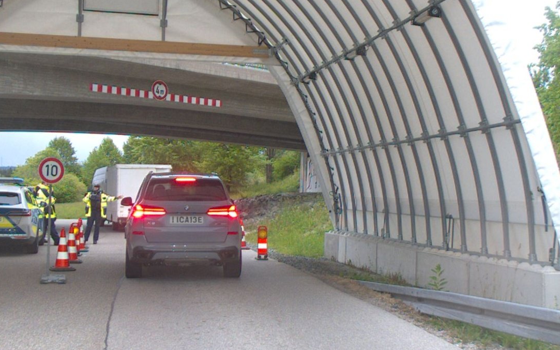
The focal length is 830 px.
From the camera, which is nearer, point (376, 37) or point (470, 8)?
point (470, 8)

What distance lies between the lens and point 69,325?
29.7 ft

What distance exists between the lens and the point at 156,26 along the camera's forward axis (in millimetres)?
19410

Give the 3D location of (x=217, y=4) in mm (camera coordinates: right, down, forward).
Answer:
(-1471, -3824, 19682)

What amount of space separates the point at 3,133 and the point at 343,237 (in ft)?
85.1

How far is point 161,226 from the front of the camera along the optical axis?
1336 cm

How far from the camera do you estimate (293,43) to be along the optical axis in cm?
1847

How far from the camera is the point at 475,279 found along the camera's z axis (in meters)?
12.2

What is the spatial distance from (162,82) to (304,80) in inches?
589

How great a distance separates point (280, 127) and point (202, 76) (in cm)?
1130

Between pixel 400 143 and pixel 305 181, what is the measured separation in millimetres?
37734

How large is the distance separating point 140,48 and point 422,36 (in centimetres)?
843

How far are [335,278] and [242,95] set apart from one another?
69.5ft

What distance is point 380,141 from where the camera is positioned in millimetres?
16358

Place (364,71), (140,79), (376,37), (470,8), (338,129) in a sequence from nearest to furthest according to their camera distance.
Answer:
(470,8)
(376,37)
(364,71)
(338,129)
(140,79)

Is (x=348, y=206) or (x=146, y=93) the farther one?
(x=146, y=93)

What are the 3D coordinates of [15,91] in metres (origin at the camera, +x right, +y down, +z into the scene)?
(-9.26, -2.79, 29.04)

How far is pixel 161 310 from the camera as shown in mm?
10425

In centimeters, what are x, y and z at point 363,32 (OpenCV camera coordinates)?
(148, -239, 1479)

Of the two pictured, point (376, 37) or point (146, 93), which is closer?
point (376, 37)

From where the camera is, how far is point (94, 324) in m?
9.20

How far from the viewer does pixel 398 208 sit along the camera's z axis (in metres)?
16.3

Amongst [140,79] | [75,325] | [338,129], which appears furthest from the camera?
[140,79]
